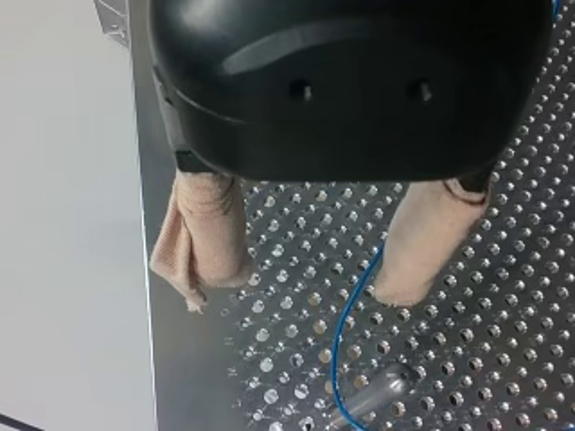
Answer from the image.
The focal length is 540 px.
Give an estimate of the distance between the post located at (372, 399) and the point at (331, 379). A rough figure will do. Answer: 5 inches.
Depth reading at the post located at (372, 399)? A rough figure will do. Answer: 9 inches.
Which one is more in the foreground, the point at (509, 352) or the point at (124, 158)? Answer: The point at (509, 352).
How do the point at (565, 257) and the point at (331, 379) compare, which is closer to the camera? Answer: The point at (331, 379).
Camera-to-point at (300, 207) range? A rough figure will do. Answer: 16 inches.
